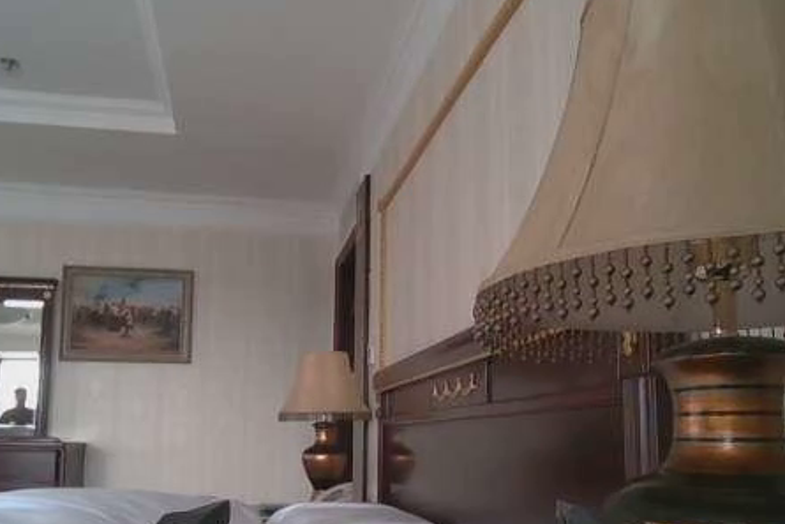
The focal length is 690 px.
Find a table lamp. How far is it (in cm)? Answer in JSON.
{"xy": [736, 182], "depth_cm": 43.8}
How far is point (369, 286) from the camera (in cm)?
344.7
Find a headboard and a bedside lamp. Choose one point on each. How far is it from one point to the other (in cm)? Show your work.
Headboard: pixel (489, 440), depth: about 163.7 cm
Bedside lamp: pixel (325, 394), depth: about 315.6 cm
Gap in the image plane: about 46.9 cm
Depth gap = 315.6 - 163.7 = 151.9 cm
Total distance = sqrt(gap in the image plane^2 + depth gap^2) = sqrt(46.9^2 + 151.9^2) = 159.0 cm
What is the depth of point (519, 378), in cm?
146.6
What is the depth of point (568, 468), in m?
1.233
